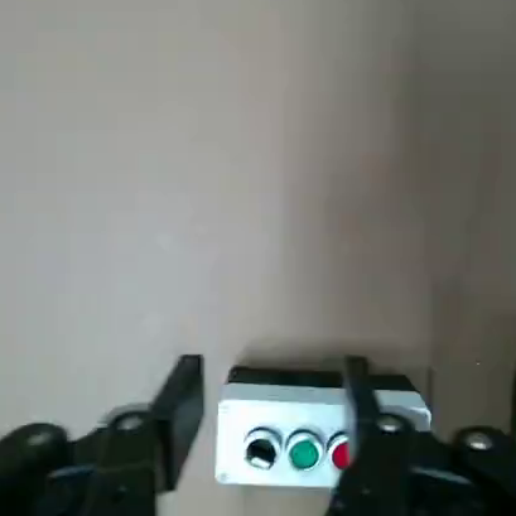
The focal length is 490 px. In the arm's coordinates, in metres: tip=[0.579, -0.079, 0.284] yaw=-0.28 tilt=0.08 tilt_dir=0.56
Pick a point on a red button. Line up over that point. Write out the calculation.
Red button: at (340, 449)
Where the gripper would land: (281, 253)
Error right in the picture: about 0.046 m
Error up in the picture: about -0.145 m
Picture right, in the arm's axes = (cos(yaw), sin(yaw)) = (cos(-0.28), sin(-0.28)) = (0.961, -0.276)
Picture up, in the arm's axes = (-sin(yaw), cos(yaw)) = (0.276, 0.961)
Move = error right * picture right + error up * picture up = 0.046 * (0.961, -0.276) + (-0.145) * (0.276, 0.961) = (0.004, -0.152) m
Goal = tip + move = (0.579, -0.079) + (0.004, -0.152) = (0.583, -0.231) m
Distance to move = sqrt(0.004^2 + (-0.152)^2) = 0.152 m
Lined up to begin with (within 0.02 m)? 0.152 >= 0.02, so no
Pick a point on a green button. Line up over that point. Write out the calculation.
Green button: at (303, 453)
Where the gripper would land: (281, 253)
Error right in the picture: about 0.018 m
Error up in the picture: about -0.148 m
Picture right, in the arm's axes = (cos(yaw), sin(yaw)) = (cos(-0.28), sin(-0.28)) = (0.961, -0.276)
Picture up, in the arm's axes = (-sin(yaw), cos(yaw)) = (0.276, 0.961)
Move = error right * picture right + error up * picture up = 0.018 * (0.961, -0.276) + (-0.148) * (0.276, 0.961) = (-0.024, -0.147) m
Goal = tip + move = (0.579, -0.079) + (-0.024, -0.147) = (0.555, -0.226) m
Distance to move = sqrt((-0.024)^2 + (-0.147)^2) = 0.149 m
Lined up to begin with (within 0.02 m)? 0.149 >= 0.02, so no
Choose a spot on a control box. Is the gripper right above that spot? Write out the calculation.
Control box: at (283, 437)
Where the gripper would land: (281, 253)
Error right in the picture: about 0.001 m
Error up in the picture: about -0.139 m
Picture right, in the arm's axes = (cos(yaw), sin(yaw)) = (cos(-0.28), sin(-0.28)) = (0.961, -0.276)
Picture up, in the arm's axes = (-sin(yaw), cos(yaw)) = (0.276, 0.961)
Move = error right * picture right + error up * picture up = 0.001 * (0.961, -0.276) + (-0.139) * (0.276, 0.961) = (-0.037, -0.134) m
Goal = tip + move = (0.579, -0.079) + (-0.037, -0.134) = (0.542, -0.213) m
Distance to move = sqrt((-0.037)^2 + (-0.134)^2) = 0.139 m
Lined up (within 0.02 m)? 0.139 >= 0.02, so no
